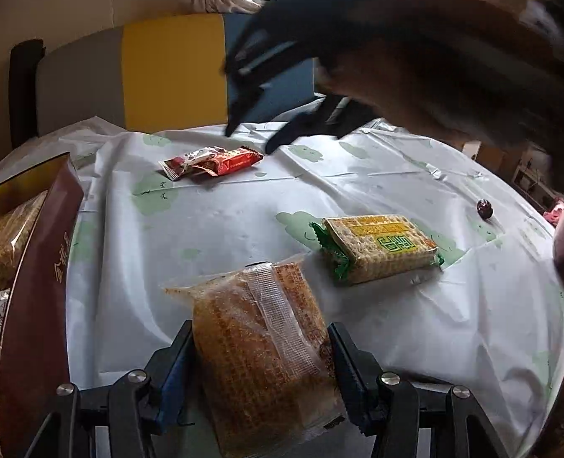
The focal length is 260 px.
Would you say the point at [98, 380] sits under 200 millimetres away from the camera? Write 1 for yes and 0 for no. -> 1
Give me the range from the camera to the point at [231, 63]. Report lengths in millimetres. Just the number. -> 134
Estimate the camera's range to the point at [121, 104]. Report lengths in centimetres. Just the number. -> 69.5
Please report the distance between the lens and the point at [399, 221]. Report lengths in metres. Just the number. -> 0.194
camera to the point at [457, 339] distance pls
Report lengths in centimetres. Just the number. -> 12.3
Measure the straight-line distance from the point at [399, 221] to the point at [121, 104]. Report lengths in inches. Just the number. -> 36.5
